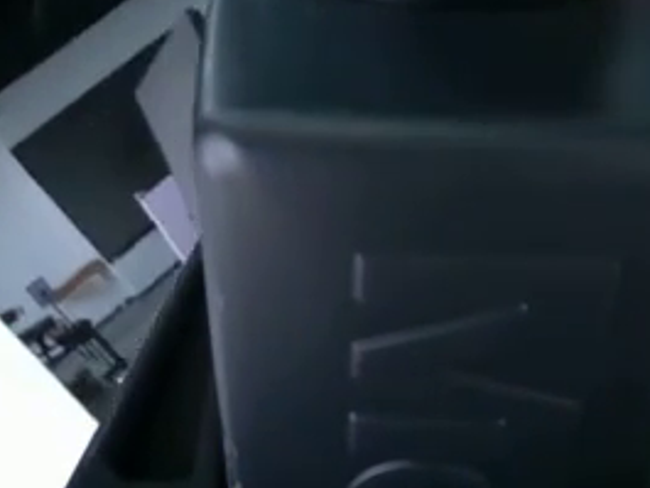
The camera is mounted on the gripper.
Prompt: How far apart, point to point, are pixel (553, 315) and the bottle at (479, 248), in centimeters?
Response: 0.8 cm.

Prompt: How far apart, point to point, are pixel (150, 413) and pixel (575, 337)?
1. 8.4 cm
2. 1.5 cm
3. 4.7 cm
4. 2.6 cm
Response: 3

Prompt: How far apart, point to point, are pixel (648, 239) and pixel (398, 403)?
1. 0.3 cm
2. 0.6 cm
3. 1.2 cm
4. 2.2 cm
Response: 4

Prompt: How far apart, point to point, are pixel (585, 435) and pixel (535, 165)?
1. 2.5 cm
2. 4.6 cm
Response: 1

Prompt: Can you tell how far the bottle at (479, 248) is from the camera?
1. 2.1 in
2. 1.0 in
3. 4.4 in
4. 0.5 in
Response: 1

